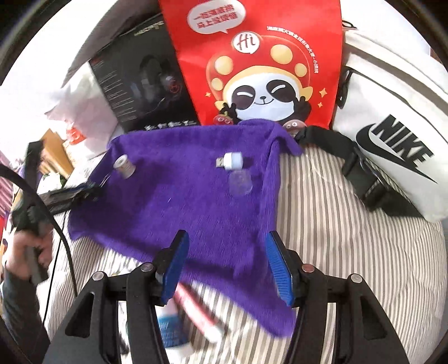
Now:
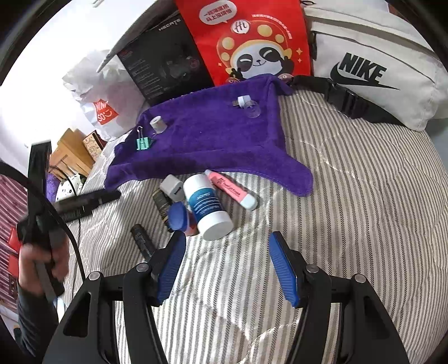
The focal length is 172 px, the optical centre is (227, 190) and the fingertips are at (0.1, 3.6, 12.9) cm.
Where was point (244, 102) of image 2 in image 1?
[232, 166]
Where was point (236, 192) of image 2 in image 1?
[200, 318]
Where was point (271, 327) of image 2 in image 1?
out of view
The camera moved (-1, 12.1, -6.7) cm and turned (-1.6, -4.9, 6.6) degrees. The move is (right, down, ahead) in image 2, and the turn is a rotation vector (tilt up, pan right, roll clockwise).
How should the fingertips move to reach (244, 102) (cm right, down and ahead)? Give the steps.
In image 1: (232, 166)
Lens distortion: too large to triangulate
Depth by eye ~ 28.3 cm
Right of the camera ~ 3.1 cm
Down from the camera ~ -15.9 cm
Offset = (right, down, depth) - fingertips = (3.1, -15.9, 28.3) - (0.1, 3.6, 12.9) = (3.0, -19.5, 15.4) cm
Would the fingertips close on that exact spot? no
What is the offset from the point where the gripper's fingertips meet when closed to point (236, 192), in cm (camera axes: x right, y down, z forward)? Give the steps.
In image 1: (200, 318)
Lens distortion: too large to triangulate
Depth by eye ~ 20.2 cm
Right of the camera = (x - centre x) * depth / focal length = (236 - 227) * 20.2 / 172 = 1.1 cm
Down from the camera = (y - centre y) * depth / focal length = (192 - 190) * 20.2 / 172 = 0.2 cm
Offset = (right, down, depth) - fingertips = (1.1, 0.2, 20.2) - (0.1, 3.6, 12.9) = (1.0, -3.4, 7.3) cm
Would the fingertips close on that exact spot? no
